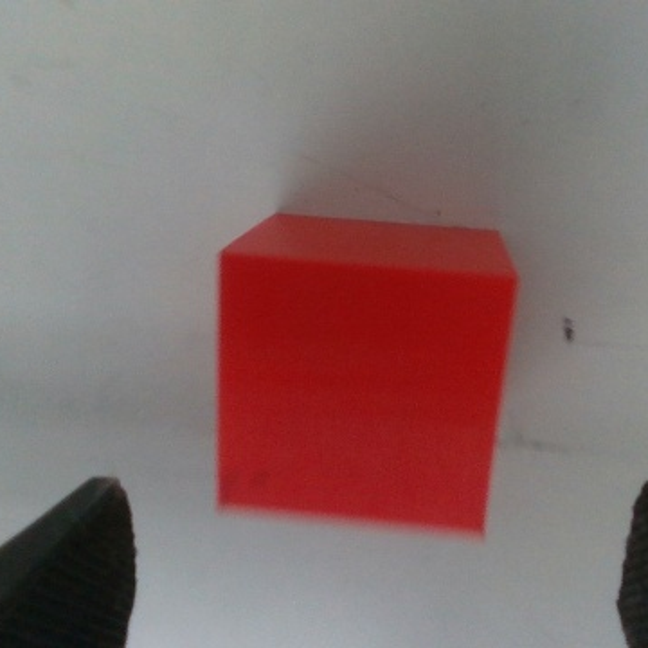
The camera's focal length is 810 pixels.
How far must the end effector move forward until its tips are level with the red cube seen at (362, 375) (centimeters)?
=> That'd be 2.5 centimeters.
